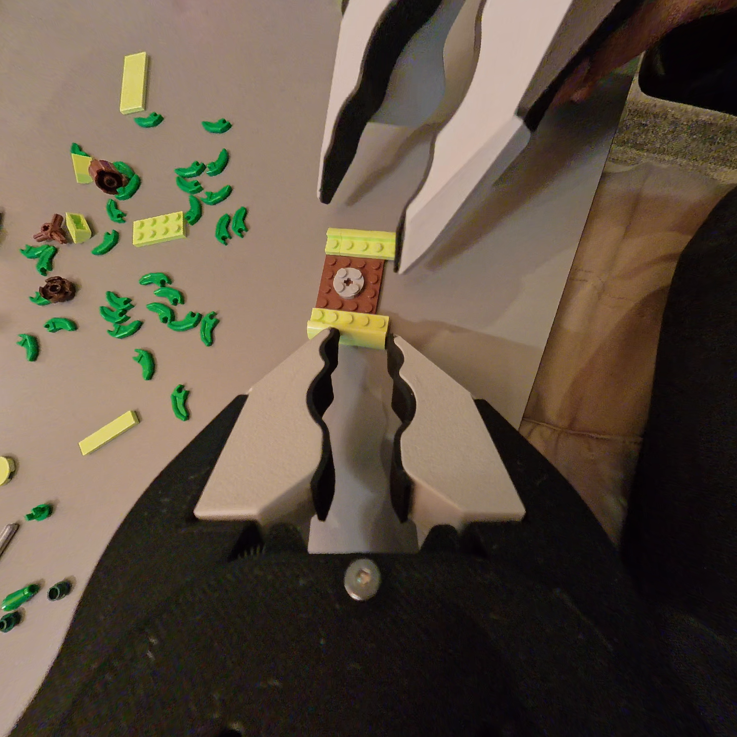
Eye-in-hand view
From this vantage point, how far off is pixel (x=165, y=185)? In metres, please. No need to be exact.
It's about 0.20 metres away.
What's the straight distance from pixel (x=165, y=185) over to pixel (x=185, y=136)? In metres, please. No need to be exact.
That's roughly 0.04 metres.
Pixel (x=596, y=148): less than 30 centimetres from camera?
yes
